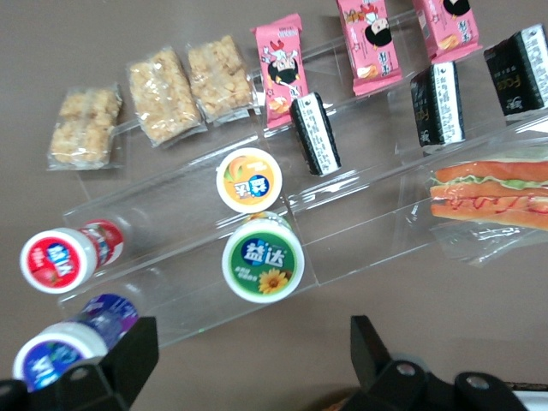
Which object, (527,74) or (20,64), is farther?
(20,64)

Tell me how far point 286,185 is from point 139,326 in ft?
1.09

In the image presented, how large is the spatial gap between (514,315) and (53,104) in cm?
70.0

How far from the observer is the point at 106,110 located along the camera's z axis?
0.40 m

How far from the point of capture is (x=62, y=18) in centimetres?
42.1

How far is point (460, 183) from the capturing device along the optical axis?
0.27 m

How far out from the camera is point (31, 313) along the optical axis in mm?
455

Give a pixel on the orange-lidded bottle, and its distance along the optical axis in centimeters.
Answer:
[249,180], 27.5 centimeters

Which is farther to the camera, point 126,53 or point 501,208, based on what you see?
point 126,53

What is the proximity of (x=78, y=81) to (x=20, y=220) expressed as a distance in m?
0.20

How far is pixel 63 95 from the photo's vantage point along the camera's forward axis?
0.43m

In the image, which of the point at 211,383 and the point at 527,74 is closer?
the point at 527,74

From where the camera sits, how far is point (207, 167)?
440 millimetres

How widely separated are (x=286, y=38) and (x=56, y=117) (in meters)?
0.32

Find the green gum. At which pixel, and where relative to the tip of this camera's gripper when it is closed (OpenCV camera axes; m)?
(263, 258), offset (0.000, -0.019, 0.063)

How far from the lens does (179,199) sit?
0.44 meters

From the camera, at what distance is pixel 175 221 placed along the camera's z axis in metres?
0.45

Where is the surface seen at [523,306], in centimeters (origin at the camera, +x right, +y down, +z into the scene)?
(35.4, 14.4, 47.0)

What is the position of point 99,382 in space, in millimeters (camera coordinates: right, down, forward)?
(-50, 50, 92)
